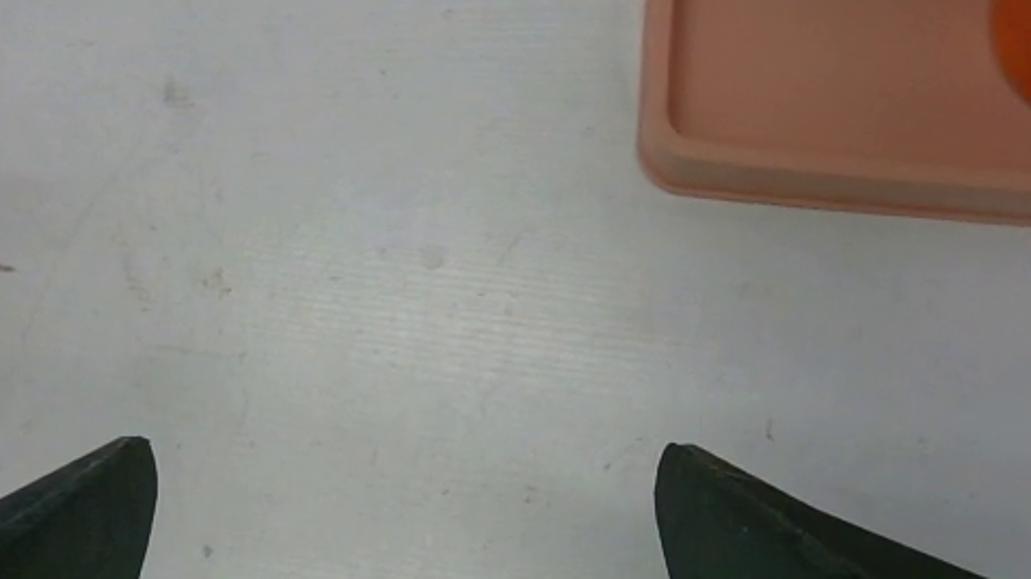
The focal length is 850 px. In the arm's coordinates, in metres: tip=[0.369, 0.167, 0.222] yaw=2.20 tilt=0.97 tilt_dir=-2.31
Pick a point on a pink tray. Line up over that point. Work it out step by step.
Pink tray: pixel (822, 72)
Going straight down, the gripper lands at: (558, 432)
Gap right in the image ≈ 0.105 m
Gap up in the image ≈ 0.139 m
Image right, in the arm's axes = (cos(yaw), sin(yaw)) = (cos(2.20), sin(2.20)) = (-0.589, 0.808)
Image up, in the arm's axes = (-sin(yaw), cos(yaw)) = (-0.808, -0.589)
Move = gap right · image right + gap up · image up = 0.105 · (-0.589, 0.808) + 0.139 · (-0.808, -0.589) = (-0.174, 0.003) m
Target = tip + move = (0.369, 0.167) + (-0.174, 0.003) = (0.195, 0.170) m
Distance to move = √((-0.174)² + 0.003²) = 0.174 m
Already lined up (within 0.02 m)? 0.174 ≥ 0.02, so no
